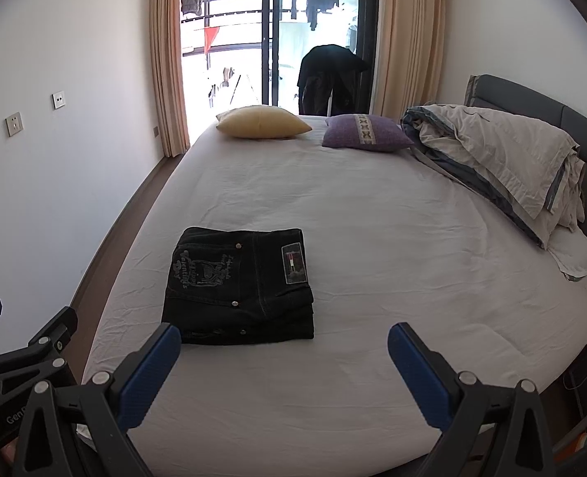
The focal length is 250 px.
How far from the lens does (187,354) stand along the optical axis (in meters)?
0.318

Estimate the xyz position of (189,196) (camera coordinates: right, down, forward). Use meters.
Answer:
(-0.286, -0.119, 0.651)

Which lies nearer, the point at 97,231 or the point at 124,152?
the point at 97,231

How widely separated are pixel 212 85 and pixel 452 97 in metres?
3.071

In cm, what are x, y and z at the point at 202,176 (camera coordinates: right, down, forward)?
(-28.6, -19.9, 74.8)

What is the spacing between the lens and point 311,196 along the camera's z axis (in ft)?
2.256

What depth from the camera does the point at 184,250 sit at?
1.314 feet

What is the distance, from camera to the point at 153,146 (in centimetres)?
194.4

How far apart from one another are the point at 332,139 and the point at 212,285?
2.910 feet

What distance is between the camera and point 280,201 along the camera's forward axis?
0.656 meters

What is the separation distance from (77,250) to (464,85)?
3578 millimetres

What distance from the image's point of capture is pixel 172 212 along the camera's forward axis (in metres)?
0.588

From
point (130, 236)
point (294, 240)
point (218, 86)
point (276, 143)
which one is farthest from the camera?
point (218, 86)

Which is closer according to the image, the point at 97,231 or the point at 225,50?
the point at 97,231

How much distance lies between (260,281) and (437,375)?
332 mm

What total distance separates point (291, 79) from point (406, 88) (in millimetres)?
1362

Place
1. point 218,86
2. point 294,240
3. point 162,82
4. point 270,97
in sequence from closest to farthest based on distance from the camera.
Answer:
point 294,240 → point 162,82 → point 270,97 → point 218,86

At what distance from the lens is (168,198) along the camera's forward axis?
25.21 inches

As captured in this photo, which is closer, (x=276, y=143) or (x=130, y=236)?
(x=276, y=143)

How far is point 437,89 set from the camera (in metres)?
2.383

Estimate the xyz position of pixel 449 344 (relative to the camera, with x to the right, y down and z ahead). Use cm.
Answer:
(27.4, 17.7, 35.1)

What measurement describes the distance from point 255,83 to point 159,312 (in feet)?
11.030

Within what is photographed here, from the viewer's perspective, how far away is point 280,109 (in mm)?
1088
